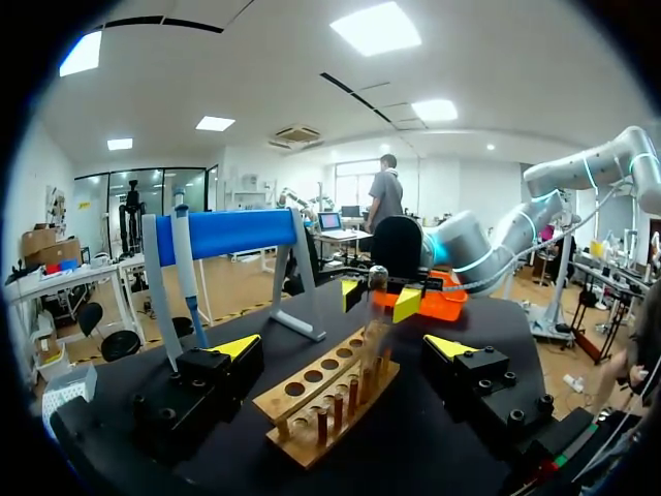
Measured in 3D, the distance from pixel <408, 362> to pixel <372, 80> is 109.0 inches.
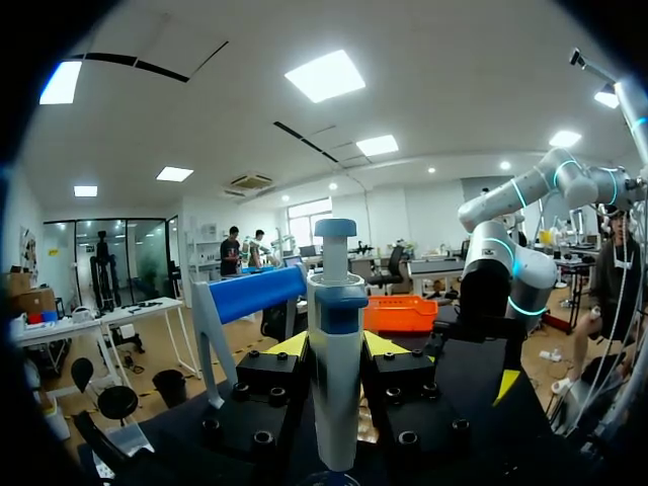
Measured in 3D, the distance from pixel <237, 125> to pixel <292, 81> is 40.1 inches.
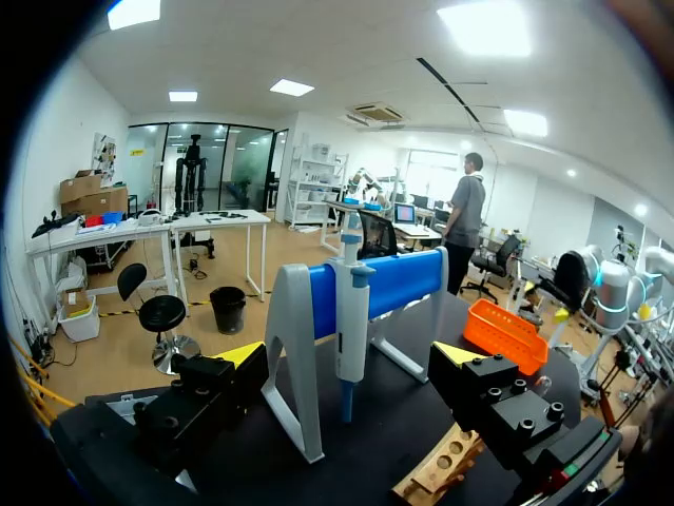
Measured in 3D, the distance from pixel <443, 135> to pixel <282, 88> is 123.5 inches.
